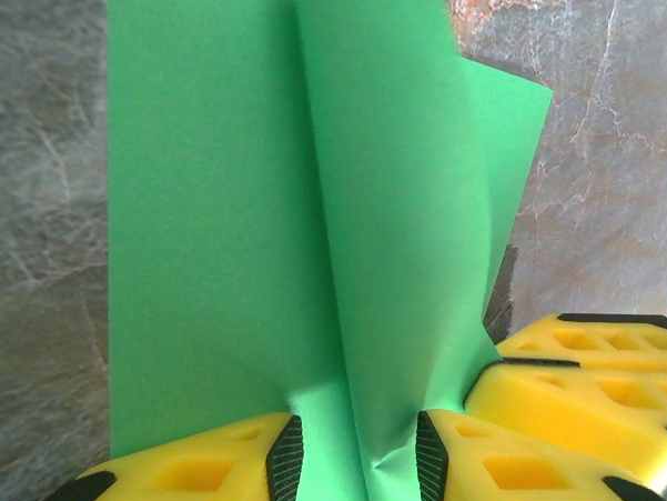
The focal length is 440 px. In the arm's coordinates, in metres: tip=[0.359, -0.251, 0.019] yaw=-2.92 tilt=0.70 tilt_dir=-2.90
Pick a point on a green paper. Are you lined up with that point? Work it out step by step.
Green paper: pixel (248, 313)
Where the gripper would land if it went straight down: (348, 423)
Gap right in the image ~ -0.017 m
Gap up in the image ~ 0.033 m
Image right, in the arm's axes = (cos(yaw), sin(yaw)) = (cos(-2.92), sin(-2.92)) = (-0.976, -0.220)
Image up, in the arm's axes = (-sin(yaw), cos(yaw)) = (0.220, -0.976)
Move = gap right * image right + gap up * image up = -0.017 * (-0.976, -0.220) + 0.033 * (0.220, -0.976) = (0.024, -0.028) m
Target = tip + move = (0.359, -0.251) + (0.024, -0.028) = (0.383, -0.279) m
Distance to move = sqrt(0.024**2 + (-0.028)**2) = 0.037 m
Lined up (within 0.02 m)? 0.037 >= 0.02, so no
